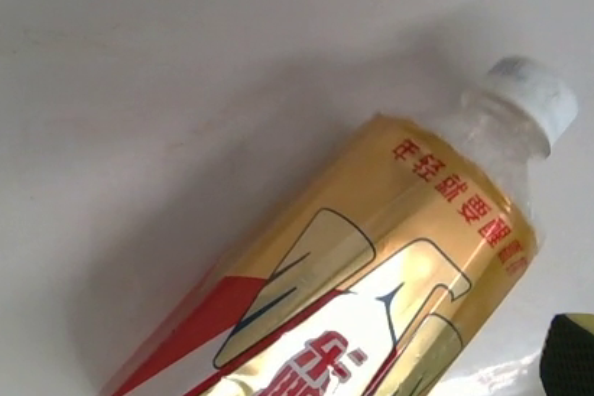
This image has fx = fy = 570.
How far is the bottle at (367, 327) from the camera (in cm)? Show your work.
Real span ≈ 6.2 cm
Edge pixels: (259, 232), (431, 384)
Span in the image = √((431 − 259)² + (384 − 232)²) = 230 px
Distance from the camera = focal length × real span / span in the image = 570 × 6.2 / 230 = 15.4 cm
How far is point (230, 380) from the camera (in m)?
0.144
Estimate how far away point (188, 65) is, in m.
0.206
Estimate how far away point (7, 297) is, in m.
0.198
